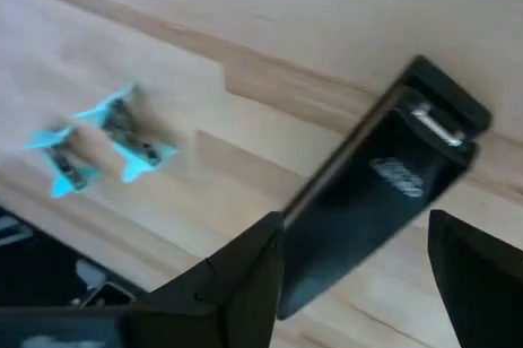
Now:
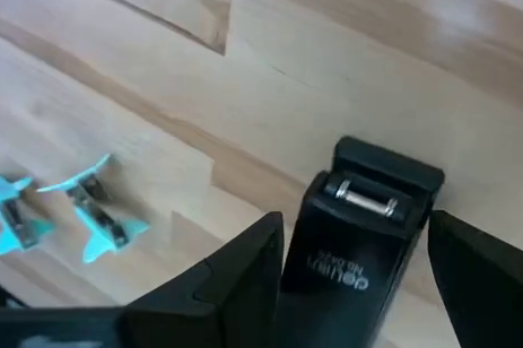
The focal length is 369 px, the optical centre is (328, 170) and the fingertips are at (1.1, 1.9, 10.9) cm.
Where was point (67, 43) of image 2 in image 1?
out of view
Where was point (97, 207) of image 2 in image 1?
[130, 134]
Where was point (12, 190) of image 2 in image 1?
[57, 137]
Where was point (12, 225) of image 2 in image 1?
[64, 172]
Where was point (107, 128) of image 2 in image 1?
[127, 56]
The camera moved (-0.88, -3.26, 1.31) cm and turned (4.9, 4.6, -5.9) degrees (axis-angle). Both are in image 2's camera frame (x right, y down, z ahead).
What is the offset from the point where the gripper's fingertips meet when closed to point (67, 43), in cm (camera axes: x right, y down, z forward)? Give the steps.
Match in image 1: out of view, so can't triangulate
Depth by eye ≈ 14.7 cm
Right of the camera = (x − centre x) × depth / focal length = (67 − 328) × 14.7 / 369 = -10.4 cm
Down from the camera = (y − centre y) × depth / focal length = (43 − 170) × 14.7 / 369 = -5.1 cm
From the fingertips = (right, down, depth) − fingertips = (-10.4, -5.1, 14.7) − (1.1, 1.9, 10.9) = (-11.5, -7.0, 3.8) cm
If I closed now, would that point be between the fingertips? no
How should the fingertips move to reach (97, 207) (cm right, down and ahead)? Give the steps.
Match in image 1: (130, 134)
Lens distortion: small
Without the rotation = (130, 134) rotated by (-4.9, -4.6, 5.9) degrees = (95, 142)
Disparity in y = 142 − 207 = -65 px
Pixels from centre = 142 − 170 = -28 px
Depth = (focal length × move down − pixels from centre × move ahead) / disparity = (369 × (-3.26) − (-28) × 1.31) / (-65) = (-1202.94 − (-36.68)) / (-65) = -1166.26 / (-65) = 17.9 cm
Right of the camera = (x − centre x) × depth / focal length = (97 − 328) × 17.9 / 369 = -11.2 cm
Down from the camera = (y − centre y) × depth / focal length = (207 − 170) × 17.9 / 369 = 1.8 cm
From the fingertips = (right, down, depth) − fingertips = (-11.2, 1.8, 17.9) − (1.1, 1.9, 10.9) = (-12.3, -0.1, 7.0) cm
If I closed now, would that point be between the fingertips? no
